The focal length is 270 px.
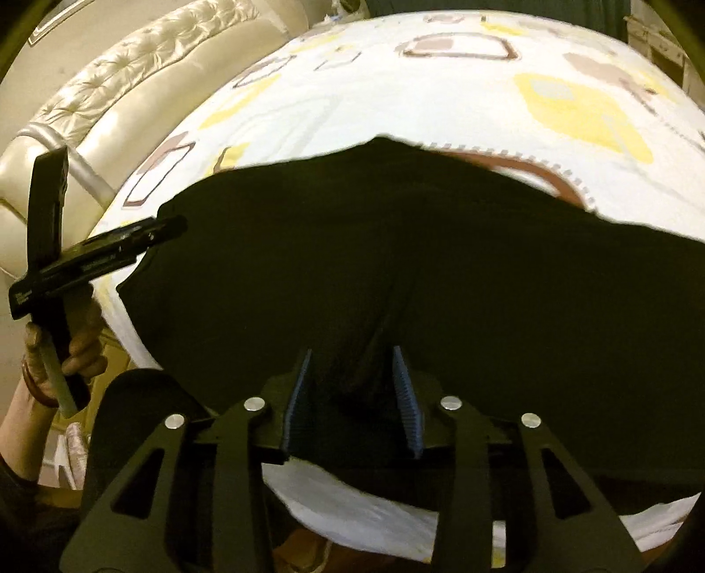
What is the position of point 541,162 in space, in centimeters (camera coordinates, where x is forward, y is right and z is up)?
(17.3, 16.3, 10.4)

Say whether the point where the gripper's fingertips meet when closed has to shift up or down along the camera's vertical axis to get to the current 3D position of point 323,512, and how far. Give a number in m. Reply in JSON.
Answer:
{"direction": "down", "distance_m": 0.093}

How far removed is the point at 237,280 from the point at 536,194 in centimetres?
22.7

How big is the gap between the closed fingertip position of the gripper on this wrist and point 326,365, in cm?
2.0

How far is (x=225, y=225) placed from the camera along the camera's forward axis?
22.7cm

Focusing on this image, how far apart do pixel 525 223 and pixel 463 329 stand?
0.273 feet

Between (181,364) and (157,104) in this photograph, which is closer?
(181,364)

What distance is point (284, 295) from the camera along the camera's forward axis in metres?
0.172

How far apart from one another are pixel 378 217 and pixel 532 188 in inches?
4.54

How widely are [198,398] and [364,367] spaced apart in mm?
121

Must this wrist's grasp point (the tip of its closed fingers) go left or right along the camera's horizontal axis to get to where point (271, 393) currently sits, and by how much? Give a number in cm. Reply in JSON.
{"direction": "left", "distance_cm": 2.9}

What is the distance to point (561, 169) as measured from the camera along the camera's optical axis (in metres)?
0.163

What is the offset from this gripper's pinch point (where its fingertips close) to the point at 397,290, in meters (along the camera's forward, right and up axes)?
(0.022, 0.025, 0.033)

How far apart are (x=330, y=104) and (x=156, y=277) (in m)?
0.330

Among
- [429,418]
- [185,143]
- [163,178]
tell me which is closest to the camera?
[429,418]

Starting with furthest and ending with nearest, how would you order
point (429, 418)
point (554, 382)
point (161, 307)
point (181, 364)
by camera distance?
1. point (161, 307)
2. point (181, 364)
3. point (554, 382)
4. point (429, 418)

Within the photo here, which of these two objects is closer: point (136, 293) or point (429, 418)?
point (429, 418)

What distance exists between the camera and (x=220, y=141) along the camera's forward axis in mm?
427

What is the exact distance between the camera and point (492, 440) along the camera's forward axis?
60mm

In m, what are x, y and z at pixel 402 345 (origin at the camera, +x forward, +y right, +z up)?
(0.136, 0.026, -0.032)

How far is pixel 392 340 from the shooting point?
0.138 metres

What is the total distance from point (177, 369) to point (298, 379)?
142 mm

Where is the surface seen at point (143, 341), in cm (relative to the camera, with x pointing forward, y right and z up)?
(19.8, -19.8, -5.5)

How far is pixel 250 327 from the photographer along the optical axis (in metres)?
0.168

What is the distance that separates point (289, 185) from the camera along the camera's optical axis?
222 millimetres

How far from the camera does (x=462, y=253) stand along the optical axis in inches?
5.92

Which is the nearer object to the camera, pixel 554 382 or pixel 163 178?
pixel 554 382
